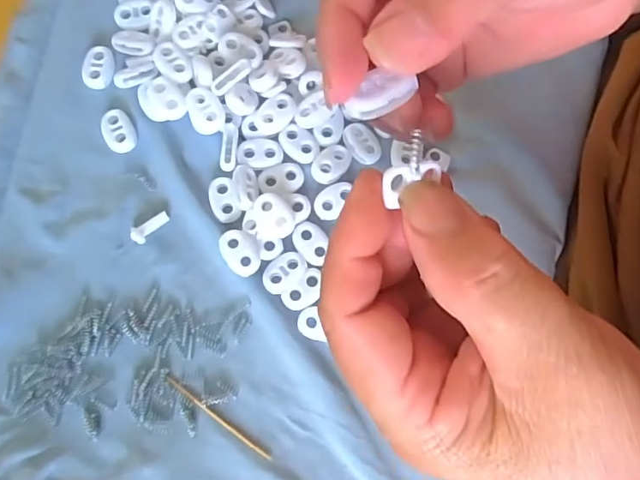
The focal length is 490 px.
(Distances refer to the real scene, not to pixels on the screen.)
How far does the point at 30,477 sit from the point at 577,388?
0.696 feet

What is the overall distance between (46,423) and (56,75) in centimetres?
17.0

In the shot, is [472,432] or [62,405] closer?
[472,432]

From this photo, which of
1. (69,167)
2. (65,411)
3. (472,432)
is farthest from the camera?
(69,167)

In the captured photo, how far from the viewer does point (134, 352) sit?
21.7cm

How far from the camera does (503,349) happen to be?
0.124 meters

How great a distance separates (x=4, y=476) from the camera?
19.8 cm

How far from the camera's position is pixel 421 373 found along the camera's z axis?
0.128 meters

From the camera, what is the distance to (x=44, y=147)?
23.3 centimetres

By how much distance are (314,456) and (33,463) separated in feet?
0.399

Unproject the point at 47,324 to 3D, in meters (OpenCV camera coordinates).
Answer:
(-0.125, 0.039, 0.215)

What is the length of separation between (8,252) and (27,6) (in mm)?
131

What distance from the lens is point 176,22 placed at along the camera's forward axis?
9.40 inches

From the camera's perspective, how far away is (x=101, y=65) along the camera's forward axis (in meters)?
0.238

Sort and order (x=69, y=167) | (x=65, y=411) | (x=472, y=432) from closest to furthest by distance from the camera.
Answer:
(x=472, y=432) → (x=65, y=411) → (x=69, y=167)

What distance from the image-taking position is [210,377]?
0.219 m

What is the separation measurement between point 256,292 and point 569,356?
13.7cm

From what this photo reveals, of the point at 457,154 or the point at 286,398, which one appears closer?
the point at 286,398

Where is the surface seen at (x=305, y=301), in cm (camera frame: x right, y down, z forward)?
(-0.7, 2.8, 22.5)

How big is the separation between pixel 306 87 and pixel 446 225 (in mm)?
137

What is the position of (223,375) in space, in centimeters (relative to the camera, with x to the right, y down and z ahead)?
(-4.4, 6.2, 22.0)

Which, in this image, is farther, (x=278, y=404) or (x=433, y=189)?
(x=278, y=404)

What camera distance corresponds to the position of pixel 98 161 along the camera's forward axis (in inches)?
9.22
